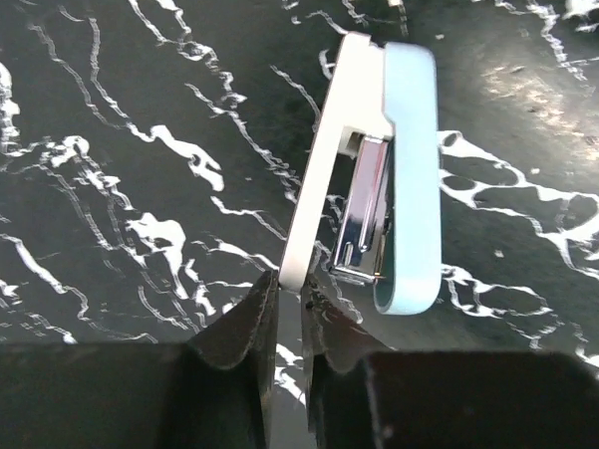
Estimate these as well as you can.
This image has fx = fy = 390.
(1) Give the depth of the spot at pixel (88, 441) relative to the camera. Give it in cm. No need to be exact. Answer in JSON.
Solution: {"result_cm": 3}
(2) From this vantage point, how far off is the spot at pixel (298, 118) in cm? No need to be exact. Answer in JSON.
Solution: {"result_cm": 19}
(3) The spot at pixel (228, 208) or the spot at pixel (45, 195), which one's closer? Answer in JSON.
Solution: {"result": "spot at pixel (228, 208)"}
(4) For this photo, is the spot at pixel (184, 82) or the spot at pixel (50, 146) closer to the camera? Answer in JSON.
Solution: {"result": "spot at pixel (184, 82)"}
(5) Give the 3D distance separating the spot at pixel (293, 169) and the spot at pixel (88, 441). Give it in cm. No need to be exact. Answer in JSON.
Solution: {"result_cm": 18}
(6) What's the 3D distance the spot at pixel (50, 146) to the spot at pixel (228, 208) in cm? No need to be exact. Answer in JSON.
Solution: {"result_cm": 13}
(7) distance from camera to the spot at pixel (293, 169) in cm? No need to be exact. Answer in JSON.
Solution: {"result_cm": 20}
